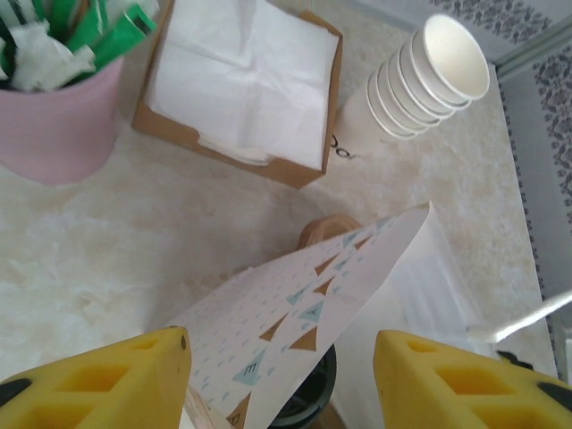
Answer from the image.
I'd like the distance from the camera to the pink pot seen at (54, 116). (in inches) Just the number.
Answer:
8.4
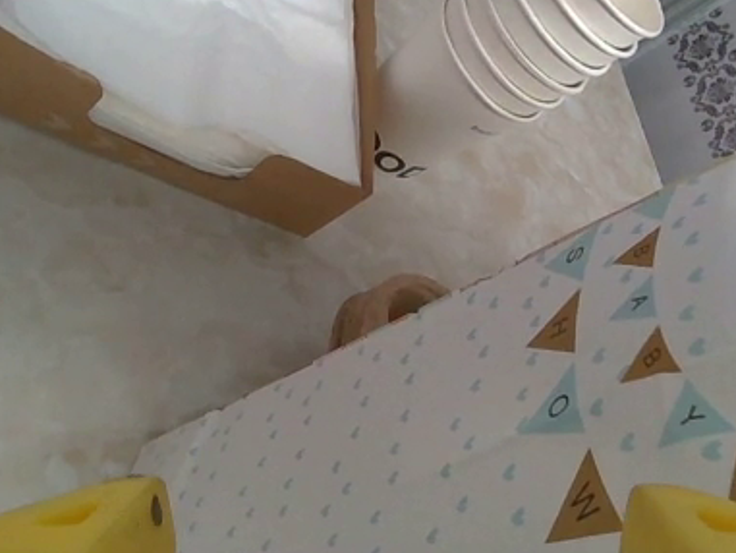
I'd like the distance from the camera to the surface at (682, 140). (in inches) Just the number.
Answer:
34.0
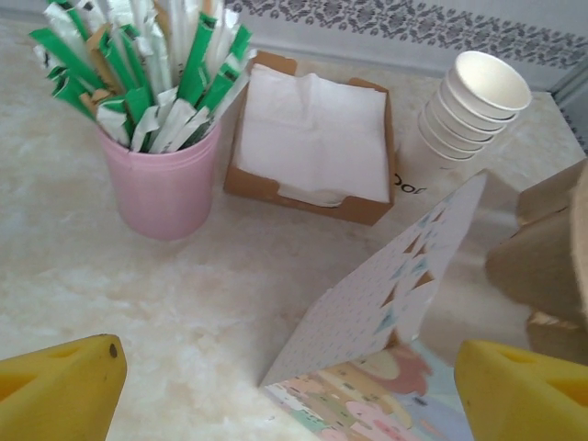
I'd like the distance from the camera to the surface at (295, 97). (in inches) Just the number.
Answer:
19.8
